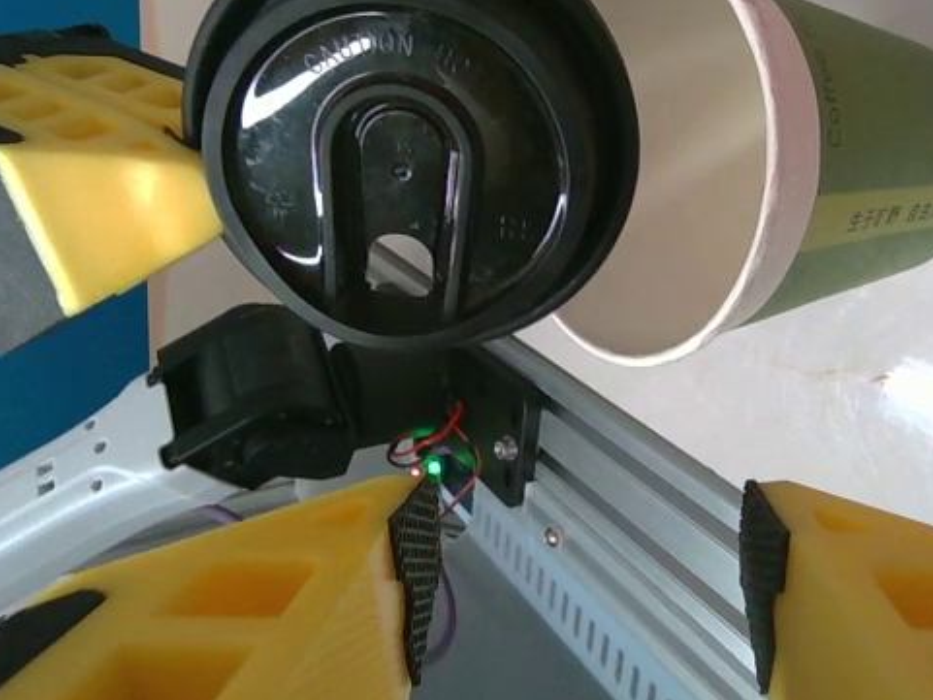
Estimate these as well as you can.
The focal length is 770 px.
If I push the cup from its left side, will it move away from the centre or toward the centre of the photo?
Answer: away from the centre
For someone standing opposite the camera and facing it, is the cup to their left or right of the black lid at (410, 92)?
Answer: left
